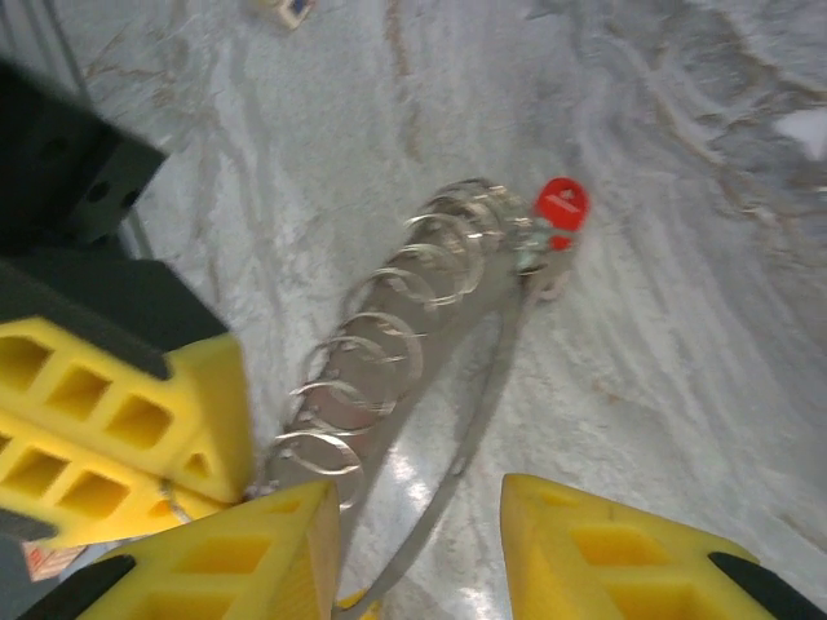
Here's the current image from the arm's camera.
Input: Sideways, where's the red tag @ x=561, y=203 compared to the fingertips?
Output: 6.2 cm right
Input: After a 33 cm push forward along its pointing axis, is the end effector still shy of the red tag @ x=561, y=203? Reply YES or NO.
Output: NO
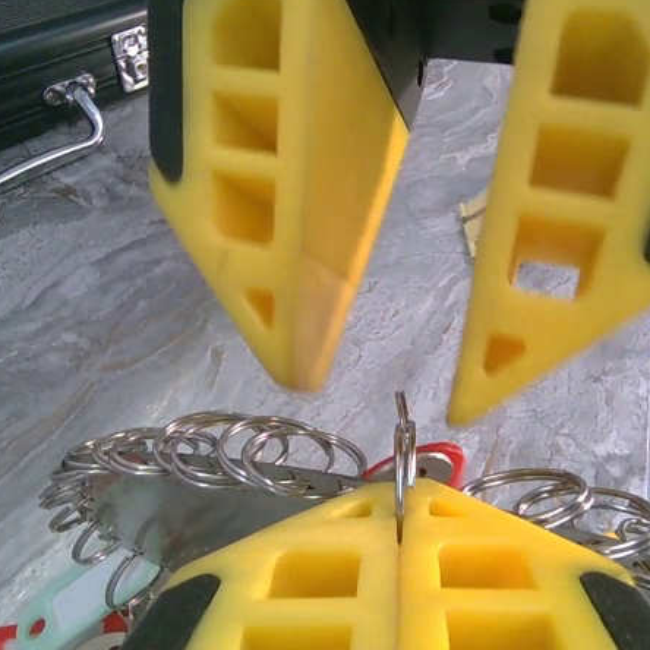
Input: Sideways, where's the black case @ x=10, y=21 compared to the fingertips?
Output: 23.8 cm left
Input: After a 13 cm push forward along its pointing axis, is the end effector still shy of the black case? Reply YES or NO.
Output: YES
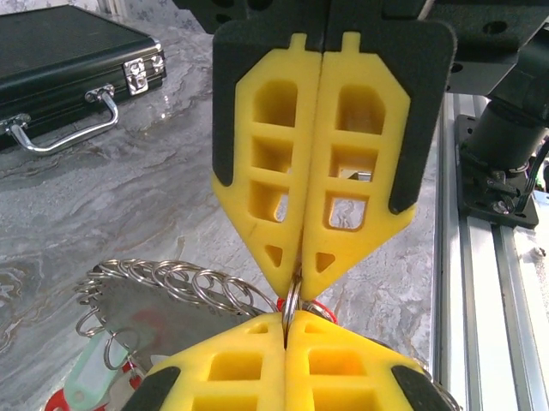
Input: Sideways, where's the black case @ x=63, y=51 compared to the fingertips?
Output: 24.3 cm left
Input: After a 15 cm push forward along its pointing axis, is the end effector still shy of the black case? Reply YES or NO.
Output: YES
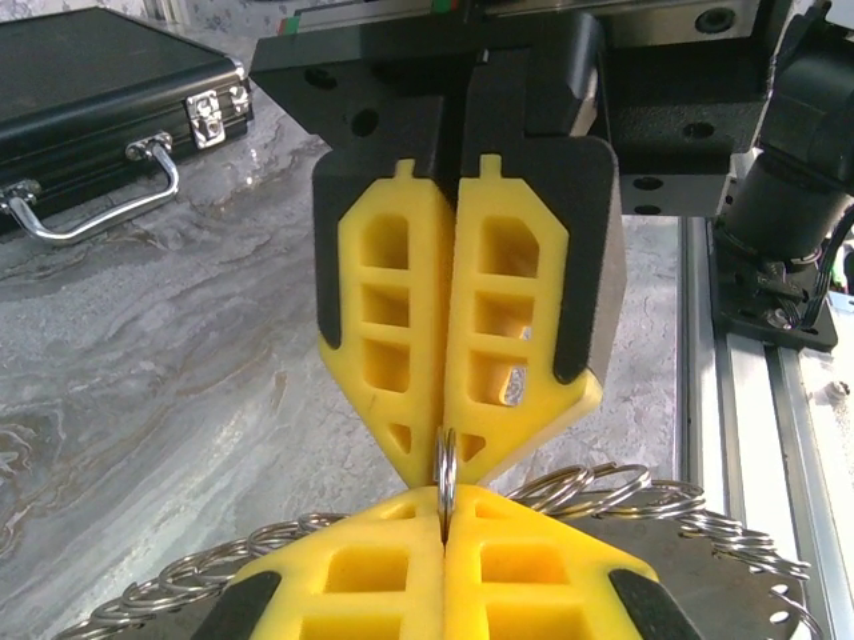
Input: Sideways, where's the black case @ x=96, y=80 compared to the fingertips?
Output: 24.3 cm left
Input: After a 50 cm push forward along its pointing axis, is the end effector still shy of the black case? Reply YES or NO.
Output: NO
